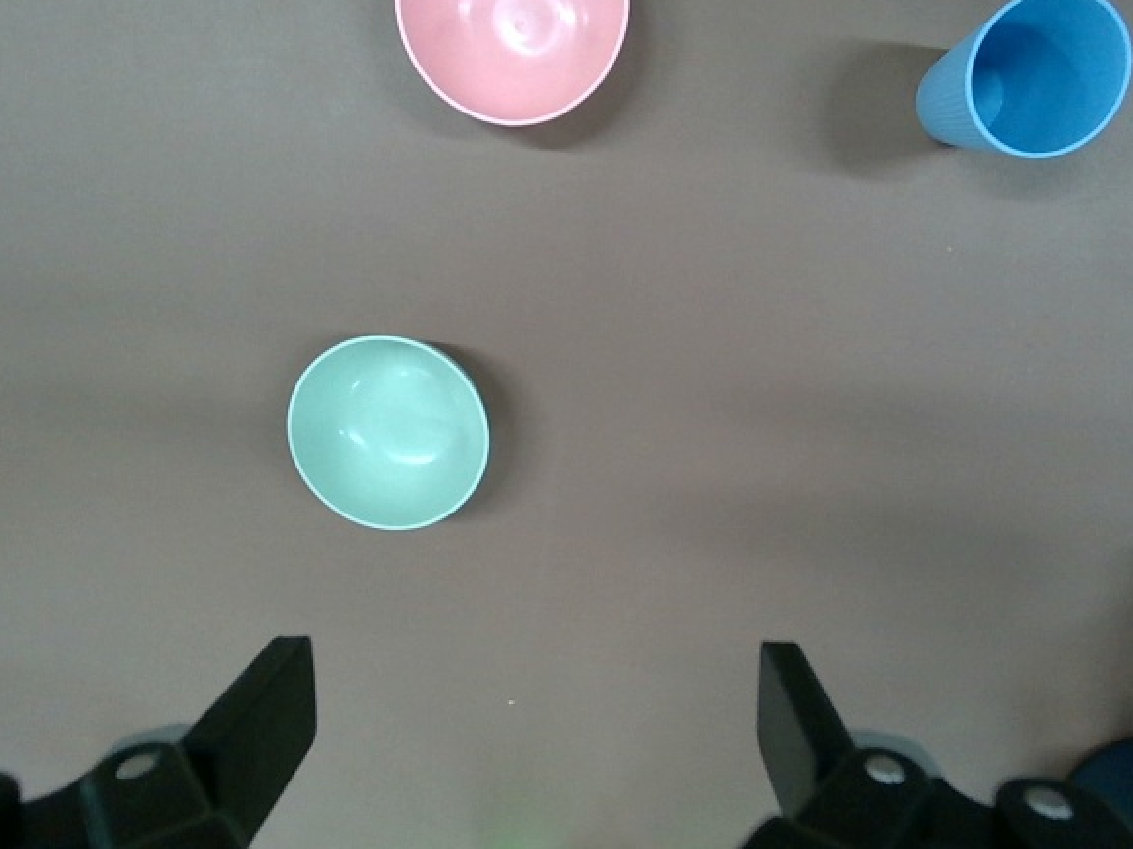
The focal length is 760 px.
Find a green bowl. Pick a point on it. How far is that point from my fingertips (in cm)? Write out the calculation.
Where the fingertips would meet: at (544, 658), depth: about 16.4 cm
Green bowl: at (386, 417), depth: about 55.1 cm
Forward = object depth - fingertip depth = 55.1 - 16.4 = 38.7 cm
Right of the fingertips: about -14.0 cm
Down from the fingertips: about -3.4 cm
Distance = sqrt(forward^2 + right^2 + down^2) = sqrt(38.7^2 + (-14.0)^2 + (-3.4)^2) = 41.3 cm
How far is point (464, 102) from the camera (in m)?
0.456
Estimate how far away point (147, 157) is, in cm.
51.4
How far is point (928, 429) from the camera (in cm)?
53.8
